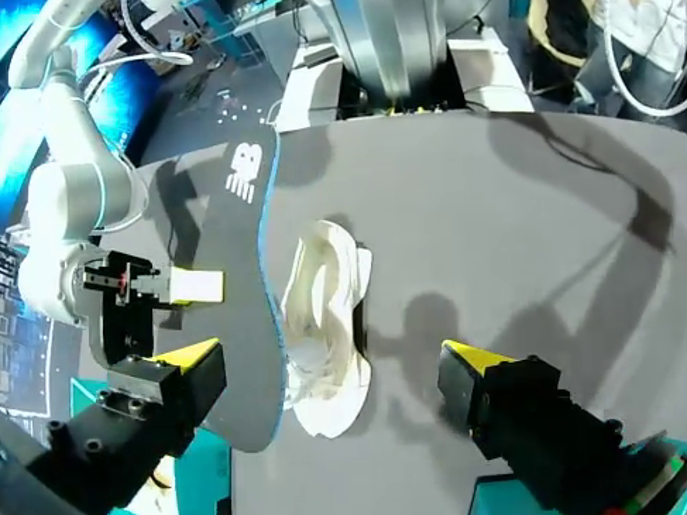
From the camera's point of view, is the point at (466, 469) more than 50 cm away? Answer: no
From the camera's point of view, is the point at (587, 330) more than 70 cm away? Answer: no
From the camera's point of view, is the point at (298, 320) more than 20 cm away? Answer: yes
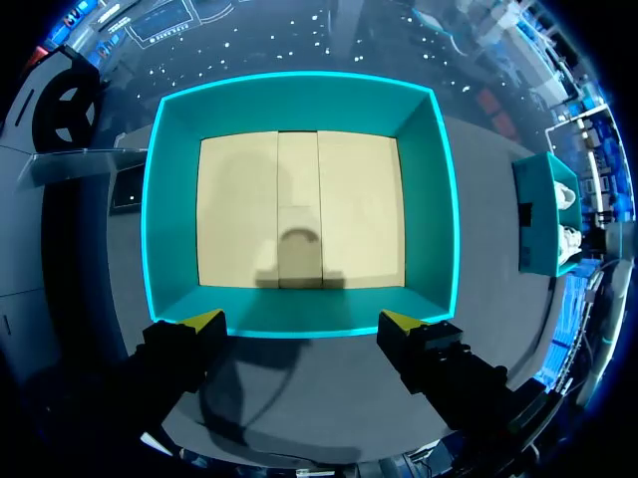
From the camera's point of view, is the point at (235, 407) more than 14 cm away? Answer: yes
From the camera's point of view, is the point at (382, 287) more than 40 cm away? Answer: no
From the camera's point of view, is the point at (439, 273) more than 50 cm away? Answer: no
